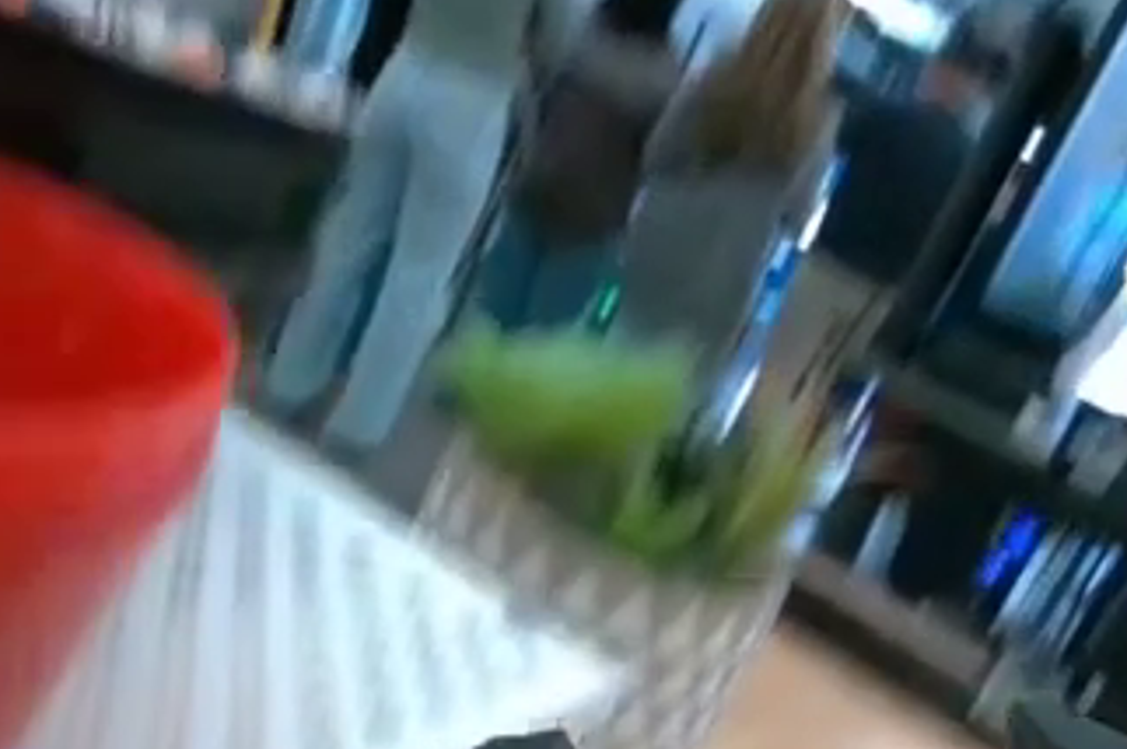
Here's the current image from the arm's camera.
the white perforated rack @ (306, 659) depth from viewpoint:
19.7cm.
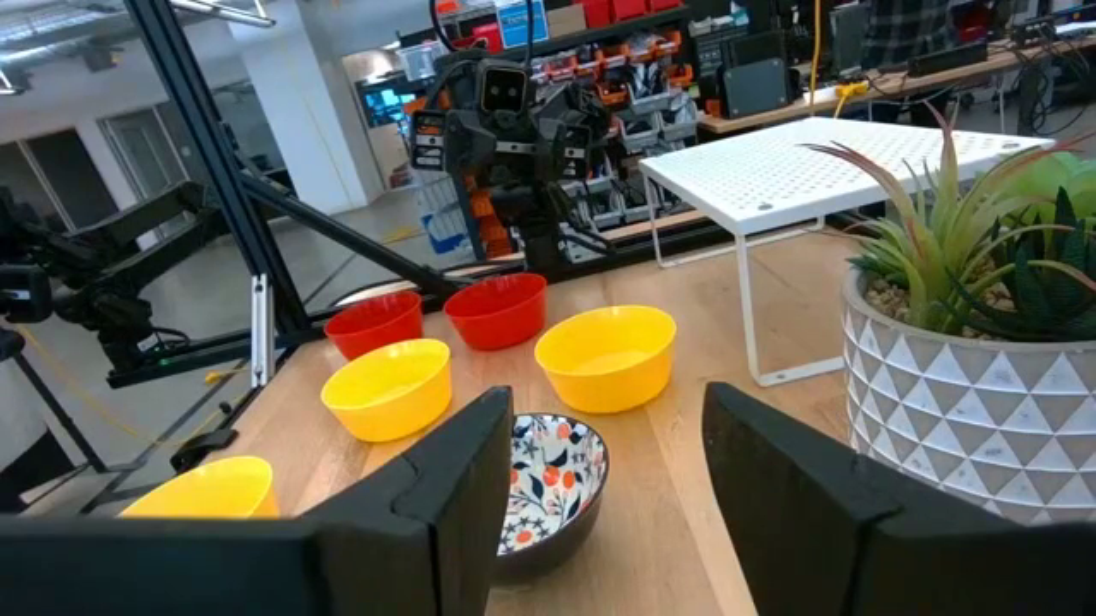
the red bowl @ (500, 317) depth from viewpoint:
58.6cm.
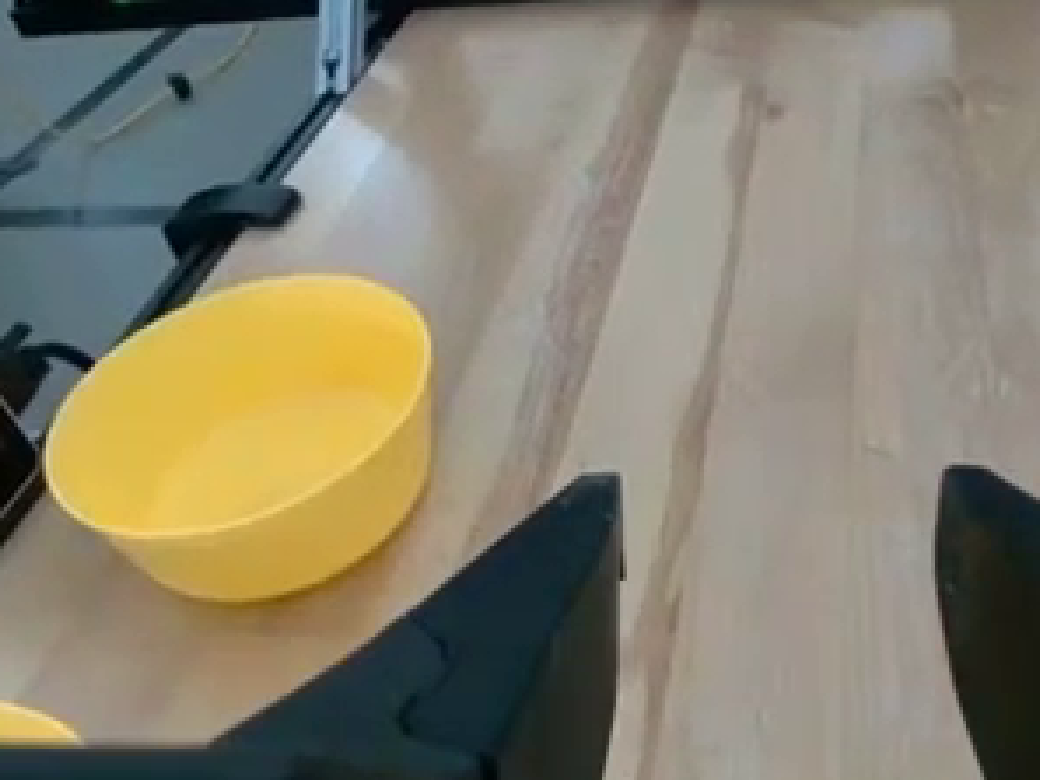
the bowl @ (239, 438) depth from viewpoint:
39.5cm.
